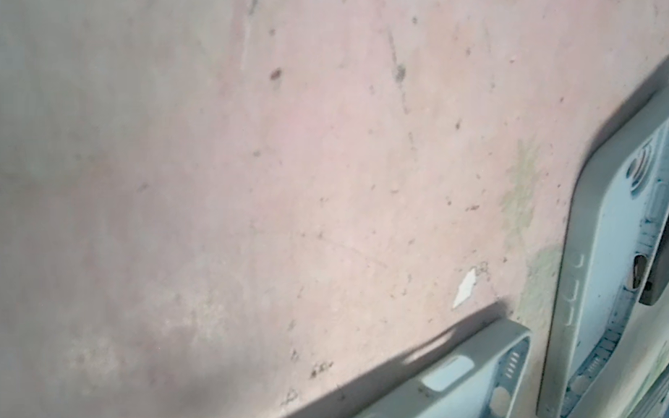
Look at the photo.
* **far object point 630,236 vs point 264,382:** point 630,236
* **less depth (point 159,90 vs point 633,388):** point 159,90
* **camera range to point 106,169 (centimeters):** 6
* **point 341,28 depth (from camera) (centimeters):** 9
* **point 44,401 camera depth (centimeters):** 6
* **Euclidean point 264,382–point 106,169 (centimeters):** 5
